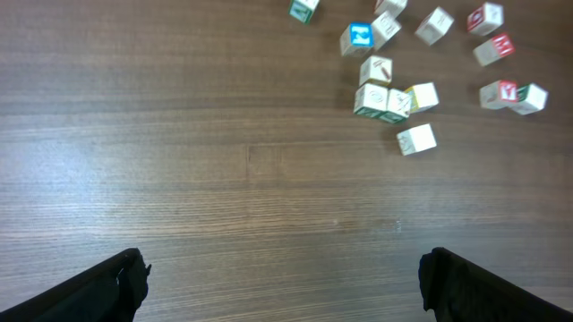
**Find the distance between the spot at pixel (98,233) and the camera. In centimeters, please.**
The distance between the lens and the spot at pixel (98,233) is 29.2 cm.

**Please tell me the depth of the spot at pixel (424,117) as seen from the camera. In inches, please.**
In camera coordinates, the spot at pixel (424,117) has a depth of 15.6 in.

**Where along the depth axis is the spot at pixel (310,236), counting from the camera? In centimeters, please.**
The range from the camera to the spot at pixel (310,236) is 33.8 cm.

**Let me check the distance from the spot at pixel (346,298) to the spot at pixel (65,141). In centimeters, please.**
The spot at pixel (346,298) and the spot at pixel (65,141) are 35.1 cm apart.

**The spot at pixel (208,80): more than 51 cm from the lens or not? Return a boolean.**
false

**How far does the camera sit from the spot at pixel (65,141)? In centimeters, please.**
In camera coordinates, the spot at pixel (65,141) has a depth of 29.9 cm.

